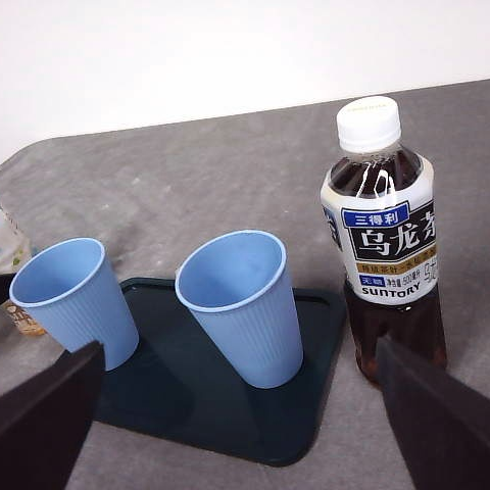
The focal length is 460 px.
Q1. What's the offset between my fingertips and the tray at pixel (176, 392), per axis of my own frame? [meters] No need to be exact.
A1. Should be 0.05 meters to the left, 0.19 meters down and 0.21 meters forward.

Q2. what's the forward distance to the cup at pixel (55, 283) from the fingertips along the tool axis
[meters] No need to be exact.
A2. 0.28 meters forward.

Q3. Need to align with the bottle at pixel (378, 191): what's my horizontal and vertical correction? [meters] No need to be exact.
A3. 0.07 meters to the right and 0.01 meters up should do it.

Q4. Sideways move to line up with the cup at pixel (55, 283), please. [meters] No need to be exact.
A4. That's 0.17 meters to the left.

Q5. If we only count the gripper's forward direction, how far is the bottle at pixel (378, 191) from the fingertips? [meters] No need to be exact.
A5. It's 0.12 meters.

